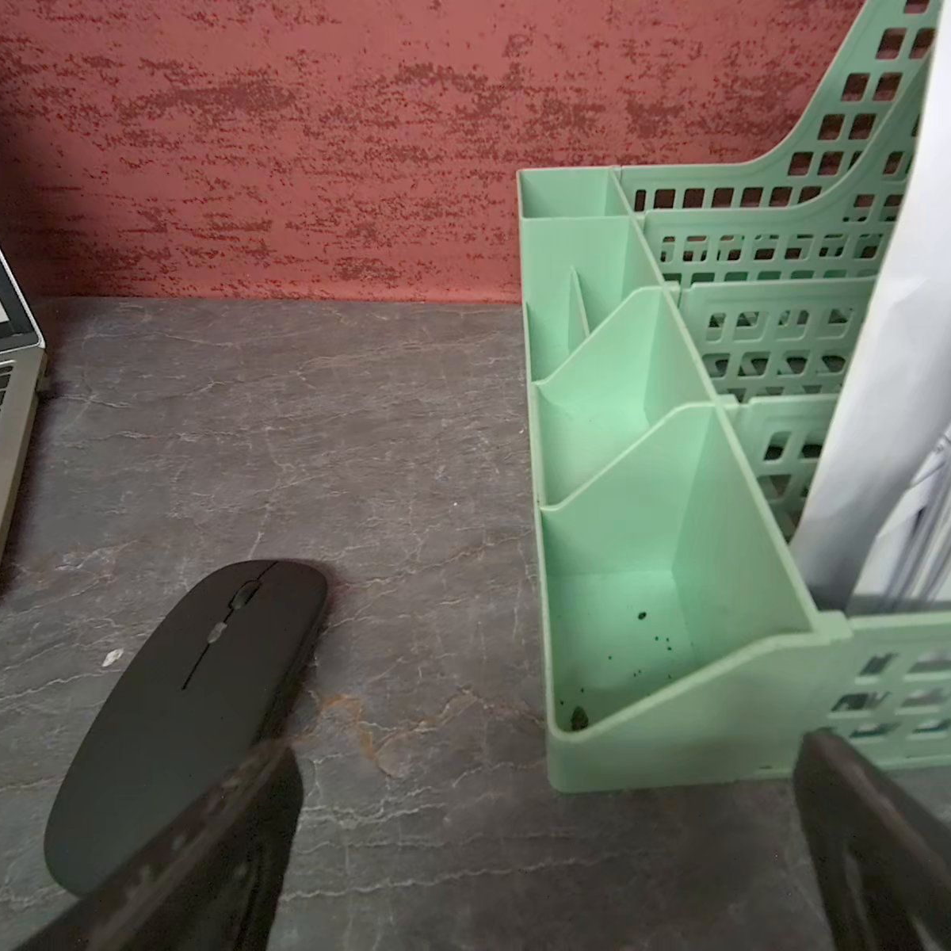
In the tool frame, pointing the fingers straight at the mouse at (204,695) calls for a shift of 12.2 cm to the left and 6.5 cm down.
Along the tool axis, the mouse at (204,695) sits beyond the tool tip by 7.3 cm.
